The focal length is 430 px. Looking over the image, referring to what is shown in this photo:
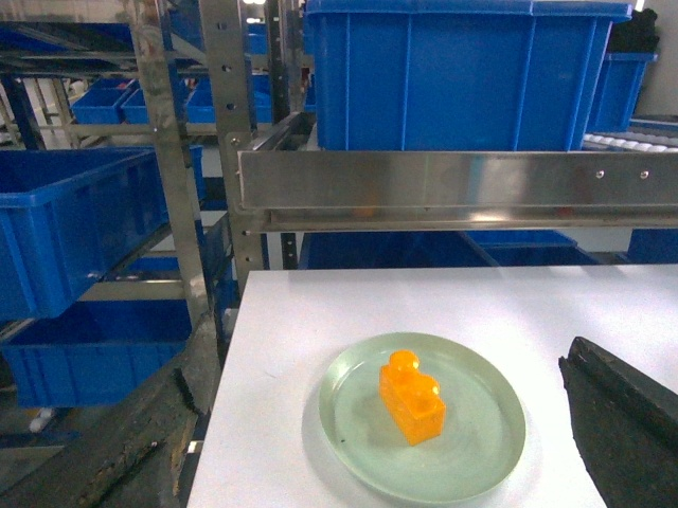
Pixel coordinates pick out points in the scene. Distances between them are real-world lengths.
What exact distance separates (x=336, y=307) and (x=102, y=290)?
0.404 meters

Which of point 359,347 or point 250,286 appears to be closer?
point 359,347

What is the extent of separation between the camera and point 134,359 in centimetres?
92.7

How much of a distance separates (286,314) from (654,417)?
1.500ft

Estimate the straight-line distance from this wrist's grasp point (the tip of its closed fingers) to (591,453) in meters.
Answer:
0.048

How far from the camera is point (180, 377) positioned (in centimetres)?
8.6

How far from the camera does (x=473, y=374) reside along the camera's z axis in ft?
1.395

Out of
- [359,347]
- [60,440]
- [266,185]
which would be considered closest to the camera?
[359,347]

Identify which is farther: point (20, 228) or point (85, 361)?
point (85, 361)

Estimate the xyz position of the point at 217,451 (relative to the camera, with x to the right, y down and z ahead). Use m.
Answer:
(-0.109, 0.157, 0.355)

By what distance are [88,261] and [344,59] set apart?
47.4cm

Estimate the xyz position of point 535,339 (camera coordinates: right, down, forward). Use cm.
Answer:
(21.2, 8.6, 48.4)

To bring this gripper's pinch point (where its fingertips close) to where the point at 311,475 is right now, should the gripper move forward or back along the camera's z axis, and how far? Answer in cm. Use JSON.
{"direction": "forward", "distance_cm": 23.7}

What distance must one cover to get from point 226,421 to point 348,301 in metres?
0.215

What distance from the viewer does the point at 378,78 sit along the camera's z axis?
0.467 meters

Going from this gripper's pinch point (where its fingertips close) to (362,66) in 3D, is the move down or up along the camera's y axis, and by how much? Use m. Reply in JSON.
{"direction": "up", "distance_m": 0.237}

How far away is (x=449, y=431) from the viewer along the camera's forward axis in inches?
14.66

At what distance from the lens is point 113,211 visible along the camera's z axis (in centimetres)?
71.6

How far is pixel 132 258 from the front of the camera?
819 millimetres

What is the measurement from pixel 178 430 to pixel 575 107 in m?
0.538

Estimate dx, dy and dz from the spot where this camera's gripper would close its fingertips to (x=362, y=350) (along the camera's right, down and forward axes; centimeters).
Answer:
(0.6, 6.7, 34.1)

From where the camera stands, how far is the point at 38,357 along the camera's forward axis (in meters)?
0.905

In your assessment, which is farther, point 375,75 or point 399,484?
point 375,75

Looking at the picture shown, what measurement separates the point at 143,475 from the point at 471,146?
49.6 cm

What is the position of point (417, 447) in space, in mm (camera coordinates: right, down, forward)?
(58, 154, 358)

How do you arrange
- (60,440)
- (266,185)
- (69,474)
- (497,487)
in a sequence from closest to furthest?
(69,474), (497,487), (266,185), (60,440)

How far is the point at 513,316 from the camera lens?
0.519 meters
